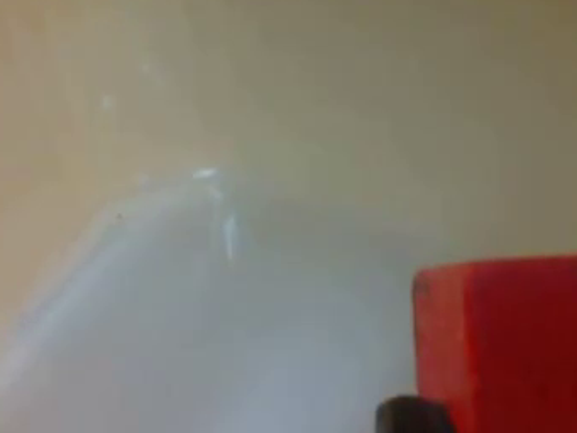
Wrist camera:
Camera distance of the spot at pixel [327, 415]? 31.9 centimeters.
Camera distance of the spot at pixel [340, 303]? 34.5 centimeters.
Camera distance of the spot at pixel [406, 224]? 36.3 centimeters.
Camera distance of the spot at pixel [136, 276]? 35.3 centimeters.
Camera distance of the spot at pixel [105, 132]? 38.4 centimeters.
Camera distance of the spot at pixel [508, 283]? 10.4 centimeters.
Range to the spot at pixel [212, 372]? Looks like 32.9 centimeters.
